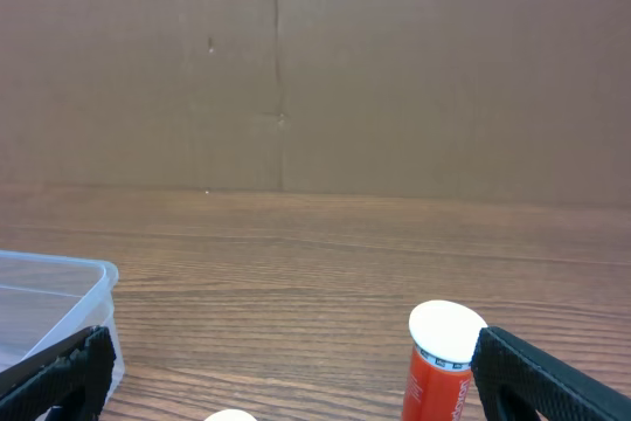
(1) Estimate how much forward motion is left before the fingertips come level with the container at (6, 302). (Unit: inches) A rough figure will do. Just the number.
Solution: 7
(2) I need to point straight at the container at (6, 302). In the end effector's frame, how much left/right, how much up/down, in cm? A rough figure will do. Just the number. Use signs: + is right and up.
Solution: (-24, -13)
